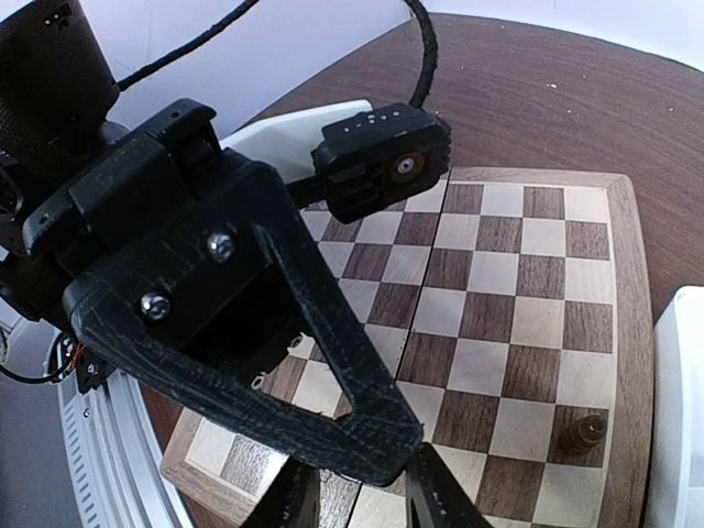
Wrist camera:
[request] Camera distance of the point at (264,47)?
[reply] Approximately 53.6 centimetres.
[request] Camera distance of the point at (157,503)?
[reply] Approximately 21.6 centimetres.
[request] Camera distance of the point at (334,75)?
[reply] Approximately 52.9 centimetres.
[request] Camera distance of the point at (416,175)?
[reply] Approximately 14.3 centimetres.
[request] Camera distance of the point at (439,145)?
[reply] Approximately 13.8 centimetres.
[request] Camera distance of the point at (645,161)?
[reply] Approximately 25.2 centimetres.
